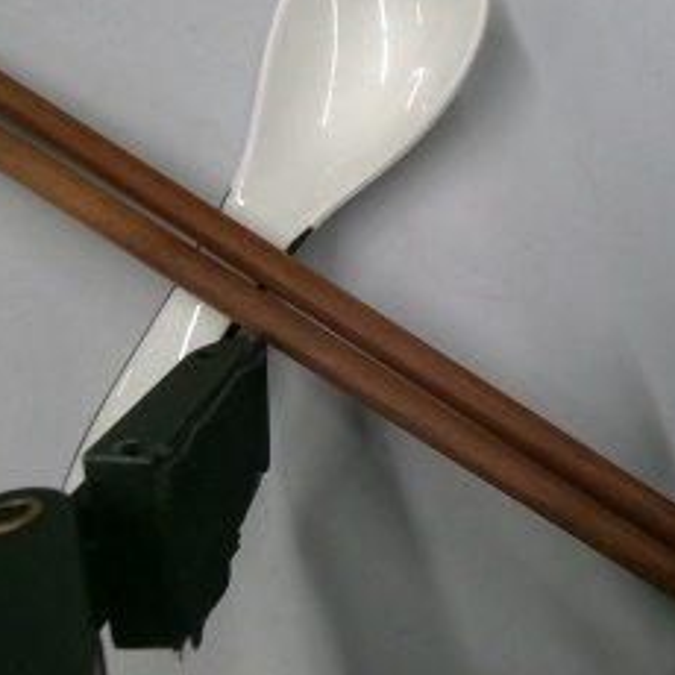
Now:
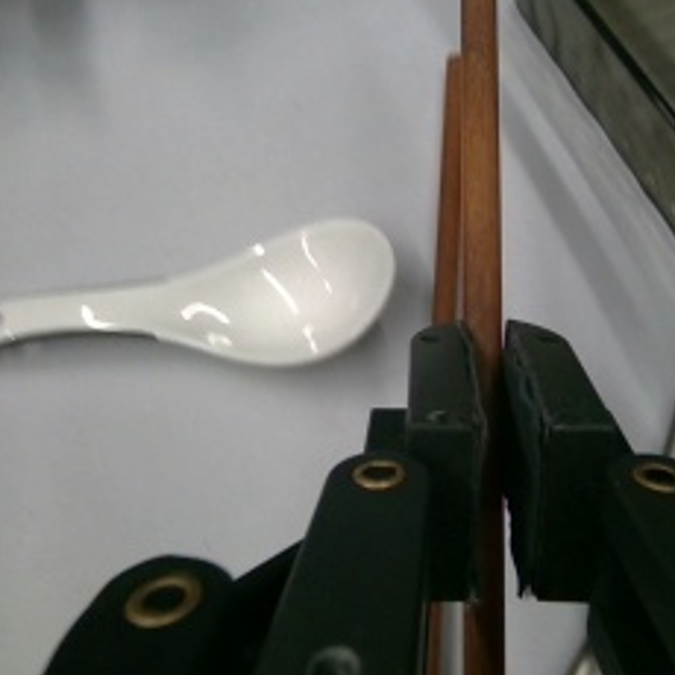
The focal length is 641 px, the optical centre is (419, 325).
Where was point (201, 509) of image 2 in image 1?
hidden
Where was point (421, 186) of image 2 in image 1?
out of view
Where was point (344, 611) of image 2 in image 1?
on the gripper
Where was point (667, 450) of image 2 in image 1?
out of view
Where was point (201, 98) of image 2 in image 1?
out of view
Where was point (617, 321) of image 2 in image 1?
out of view
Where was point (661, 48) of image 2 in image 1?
out of view
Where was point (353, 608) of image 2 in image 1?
on the gripper
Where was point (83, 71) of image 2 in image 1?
out of view
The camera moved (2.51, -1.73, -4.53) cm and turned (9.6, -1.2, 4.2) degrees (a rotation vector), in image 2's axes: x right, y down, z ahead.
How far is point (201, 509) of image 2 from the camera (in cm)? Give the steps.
In image 1: hidden, so can't triangulate
Depth ≈ 16.0 cm
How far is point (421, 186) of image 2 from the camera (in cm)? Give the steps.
In image 1: out of view, so can't triangulate
Depth ≈ 20.2 cm
